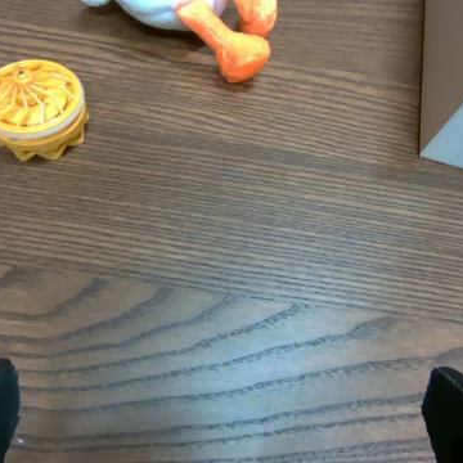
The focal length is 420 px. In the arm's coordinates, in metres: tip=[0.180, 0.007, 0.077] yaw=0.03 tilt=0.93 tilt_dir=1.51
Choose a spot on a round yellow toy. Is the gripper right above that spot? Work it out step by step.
Round yellow toy: at (32, 109)
Where the gripper would land: (195, 408)
Offset right in the image ≈ -0.085 m
Offset up in the image ≈ 0.131 m
Image right, in the arm's axes = (cos(yaw), sin(yaw)) = (cos(0.03), sin(0.03)) = (1.000, 0.030)
Image up, in the arm's axes = (-sin(yaw), cos(yaw)) = (-0.030, 1.000)
Move = offset right · image right + offset up · image up = -0.085 · (1.000, 0.030) + 0.131 · (-0.030, 1.000) = (-0.089, 0.128) m
Goal = tip + move = (0.180, 0.007) + (-0.089, 0.128) = (0.091, 0.135) m
Distance to move = √((-0.089)² + 0.128²) = 0.156 m
Lined up (within 0.02 m)? 0.156 ≥ 0.02, so no
